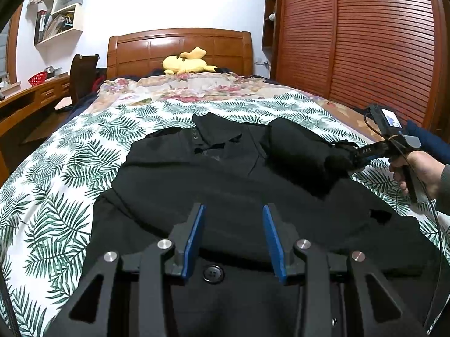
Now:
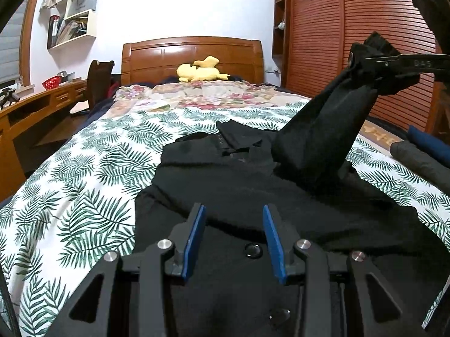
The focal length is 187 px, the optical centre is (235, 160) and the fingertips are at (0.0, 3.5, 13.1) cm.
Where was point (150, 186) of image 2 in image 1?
[109, 189]
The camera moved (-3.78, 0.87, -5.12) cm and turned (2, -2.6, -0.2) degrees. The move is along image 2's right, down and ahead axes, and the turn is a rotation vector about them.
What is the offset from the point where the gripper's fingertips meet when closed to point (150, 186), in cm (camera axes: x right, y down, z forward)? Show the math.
Match in image 1: (109, 189)
Lens distortion: too large to triangulate
Depth ≈ 29.9 cm
Right of the camera ≈ -14.9 cm
Down from the camera ≈ 4.5 cm
Offset = (right, down, depth) − fingertips = (-14.9, 4.5, 29.9) − (0.0, 3.5, 13.1) = (-14.9, 1.0, 16.8) cm
Is that point where the fingertips would close? no
